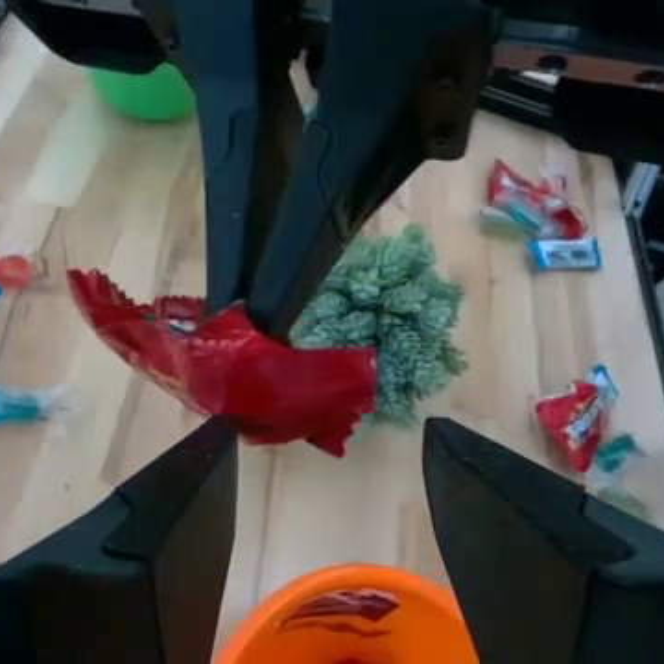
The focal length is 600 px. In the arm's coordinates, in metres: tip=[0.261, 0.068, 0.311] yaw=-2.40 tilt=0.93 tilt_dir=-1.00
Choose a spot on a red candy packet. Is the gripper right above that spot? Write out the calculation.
Red candy packet: pixel (296, 393)
Spot straight below the gripper: (333, 442)
Gap right in the picture ≈ -0.009 m
Gap up in the picture ≈ 0.005 m
Picture right, in the arm's axes = (cos(yaw), sin(yaw)) = (cos(-2.40), sin(-2.40)) = (-0.737, -0.675)
Picture up, in the arm's axes = (-sin(yaw), cos(yaw)) = (0.675, -0.737)
Move = gap right × picture right + gap up × picture up = -0.009 × (-0.737, -0.675) + 0.005 × (0.675, -0.737) = (0.010, 0.002) m
Goal = tip + move = (0.261, 0.068) + (0.010, 0.002) = (0.271, 0.070) m
Distance to move = √(0.010² + 0.002²) = 0.010 m
Lined up (within 0.02 m)? 0.010 < 0.02, so yes
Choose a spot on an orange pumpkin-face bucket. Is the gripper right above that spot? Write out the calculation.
Orange pumpkin-face bucket: pixel (360, 615)
Spot straight below the gripper: (333, 442)
Gap right in the picture ≈ 0.089 m
Gap up in the picture ≈ 0.001 m
Picture right, in the arm's axes = (cos(yaw), sin(yaw)) = (cos(-2.40), sin(-2.40)) = (-0.737, -0.675)
Picture up, in the arm's axes = (-sin(yaw), cos(yaw)) = (0.675, -0.737)
Move = gap right × picture right + gap up × picture up = 0.089 × (-0.737, -0.675) + 0.001 × (0.675, -0.737) = (-0.065, -0.061) m
Goal = tip + move = (0.261, 0.068) + (-0.065, -0.061) = (0.196, 0.007) m
Distance to move = √((-0.065)² + (-0.061)²) = 0.089 m
Lined up (within 0.02 m)? 0.089 ≥ 0.02, so no
